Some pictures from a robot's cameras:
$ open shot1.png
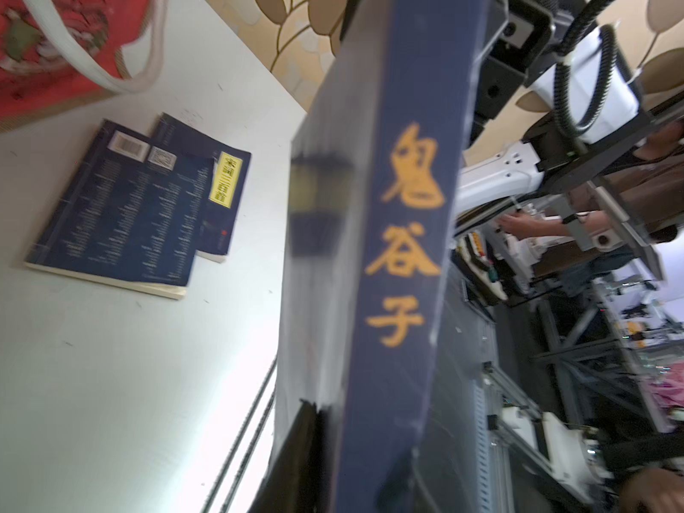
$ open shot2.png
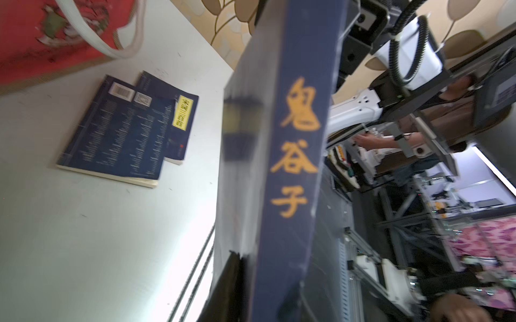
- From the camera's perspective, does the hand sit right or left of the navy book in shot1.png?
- right
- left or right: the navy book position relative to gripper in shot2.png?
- left
